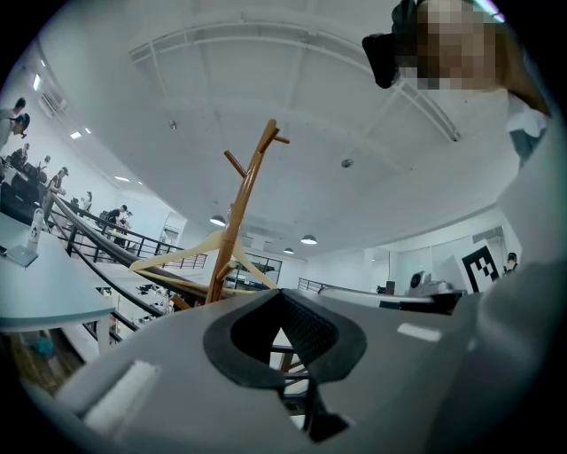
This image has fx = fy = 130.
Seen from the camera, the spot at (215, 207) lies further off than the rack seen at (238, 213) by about 4.4 meters.
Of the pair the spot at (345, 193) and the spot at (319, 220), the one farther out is the spot at (319, 220).
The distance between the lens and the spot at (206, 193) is 4.0 meters.
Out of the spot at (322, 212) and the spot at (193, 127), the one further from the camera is the spot at (322, 212).
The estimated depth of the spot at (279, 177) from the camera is 3.3 meters.
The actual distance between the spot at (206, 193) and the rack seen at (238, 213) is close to 4.5 meters.
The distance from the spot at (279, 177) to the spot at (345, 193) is 1.7 meters.
